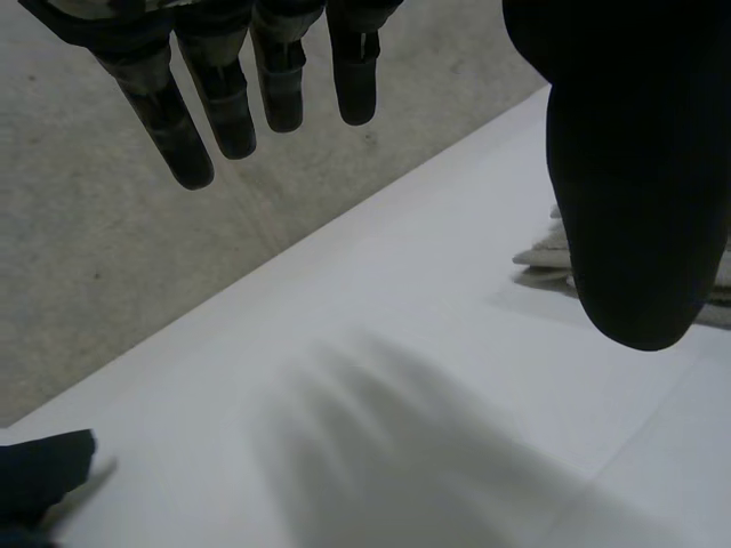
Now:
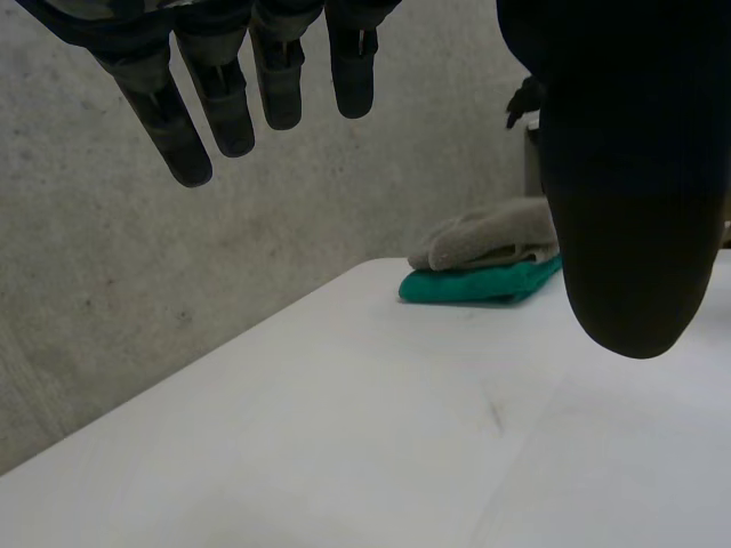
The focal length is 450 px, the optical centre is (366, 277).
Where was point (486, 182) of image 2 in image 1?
out of view
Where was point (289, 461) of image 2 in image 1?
[511, 219]
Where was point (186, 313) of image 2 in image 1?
[373, 136]
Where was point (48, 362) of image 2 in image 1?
[258, 181]
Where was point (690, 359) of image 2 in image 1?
out of view
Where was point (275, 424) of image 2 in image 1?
[486, 200]
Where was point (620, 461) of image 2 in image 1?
out of view
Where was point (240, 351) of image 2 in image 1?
[430, 168]
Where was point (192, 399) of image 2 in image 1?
[389, 206]
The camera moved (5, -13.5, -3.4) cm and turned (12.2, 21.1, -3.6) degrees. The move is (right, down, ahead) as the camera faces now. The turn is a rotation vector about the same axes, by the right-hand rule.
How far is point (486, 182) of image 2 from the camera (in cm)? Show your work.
Match in image 1: out of view, so can't triangulate
Estimated depth ≈ 143.1 cm
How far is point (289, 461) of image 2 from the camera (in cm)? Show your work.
Match in image 1: (511, 219)
Lens distortion: small
Corrected for the turn = (511, 219) rotated by (-12.2, -21.1, 3.6) degrees = (340, 320)
Parallax in y = 320 - 461 = -141 px
Pixels from centre = 320 - 277 = 43 px
Depth = (focal length * move down - pixels from centre * move ahead) / parallax = (450 * (-13.5) - 43 * (-3.4)) / (-141) = (-6075 - (-146.2)) / (-141) = -5928.8 / (-141) = 42.0 cm
